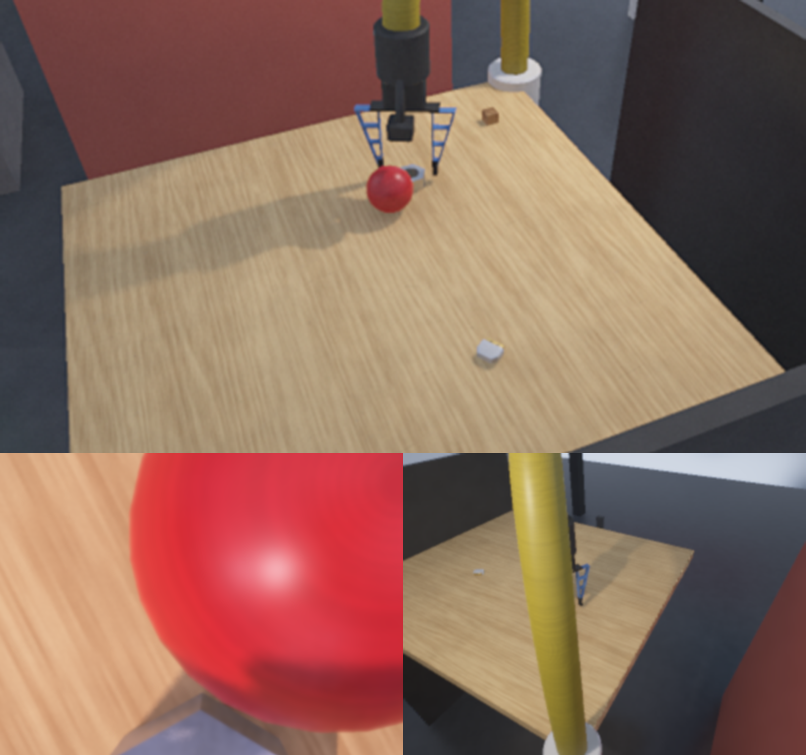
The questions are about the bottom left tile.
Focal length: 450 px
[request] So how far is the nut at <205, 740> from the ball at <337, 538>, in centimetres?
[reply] Somewhere around 5.8 centimetres.
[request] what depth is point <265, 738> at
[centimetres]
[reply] 10.1 centimetres or so.
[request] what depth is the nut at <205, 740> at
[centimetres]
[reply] About 9.2 centimetres.
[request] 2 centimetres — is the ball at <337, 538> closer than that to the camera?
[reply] no
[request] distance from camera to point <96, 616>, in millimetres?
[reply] Roughly 114 millimetres from the viewpoint.
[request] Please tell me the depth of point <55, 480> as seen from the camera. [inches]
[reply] Depth: 4.5 inches.
